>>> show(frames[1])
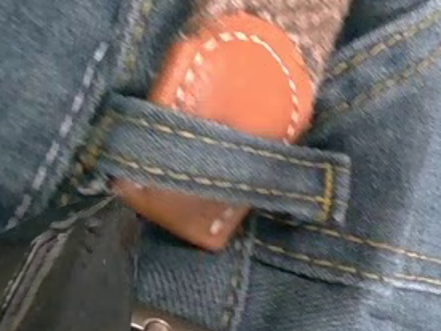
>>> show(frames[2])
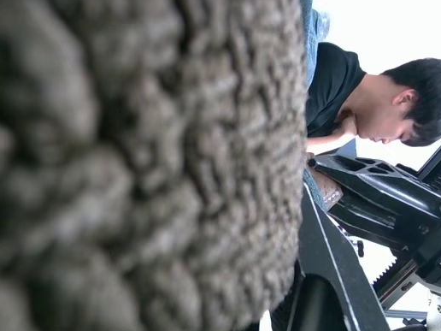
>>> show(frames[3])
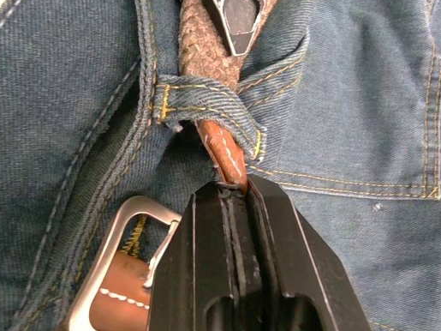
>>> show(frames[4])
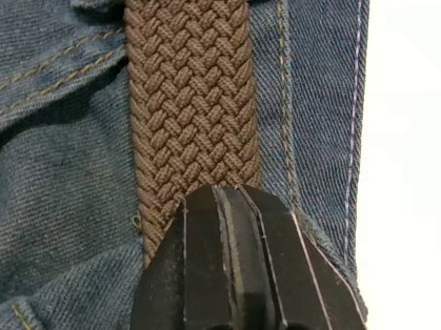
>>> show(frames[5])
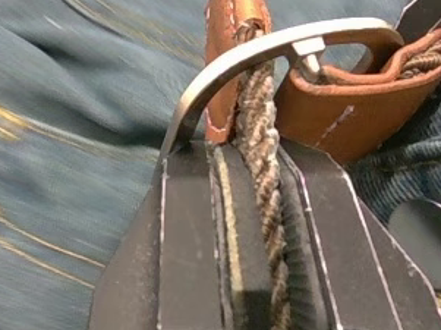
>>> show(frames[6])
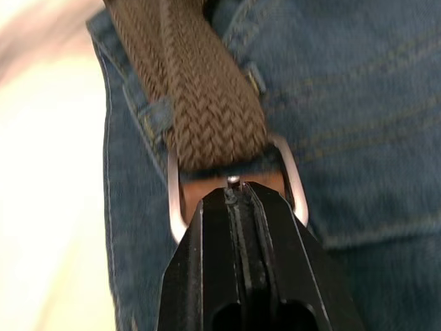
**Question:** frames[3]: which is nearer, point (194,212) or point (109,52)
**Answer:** point (194,212)

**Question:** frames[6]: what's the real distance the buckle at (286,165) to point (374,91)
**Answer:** approx. 2.0 inches

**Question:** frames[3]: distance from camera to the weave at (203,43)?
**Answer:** approx. 3.6 inches

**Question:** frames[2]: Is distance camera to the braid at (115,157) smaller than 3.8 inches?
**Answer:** yes

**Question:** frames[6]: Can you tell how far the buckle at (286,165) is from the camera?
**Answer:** approx. 3.9 inches

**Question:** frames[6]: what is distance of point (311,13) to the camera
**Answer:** approx. 5.4 inches

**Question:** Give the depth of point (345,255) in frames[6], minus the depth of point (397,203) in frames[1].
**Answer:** -0.8 inches

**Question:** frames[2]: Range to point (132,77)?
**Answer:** approx. 1.8 inches

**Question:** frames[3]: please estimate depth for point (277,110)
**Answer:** approx. 4.6 inches

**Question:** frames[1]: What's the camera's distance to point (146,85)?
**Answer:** approx. 4.2 inches

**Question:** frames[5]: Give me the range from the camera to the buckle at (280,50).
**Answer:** approx. 3.3 inches

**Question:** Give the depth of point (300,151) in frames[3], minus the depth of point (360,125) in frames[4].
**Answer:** 1.3 inches

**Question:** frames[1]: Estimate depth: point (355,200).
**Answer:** approx. 4.6 inches

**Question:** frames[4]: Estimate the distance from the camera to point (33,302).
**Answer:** approx. 3.1 inches

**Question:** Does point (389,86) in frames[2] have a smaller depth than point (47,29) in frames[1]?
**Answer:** no

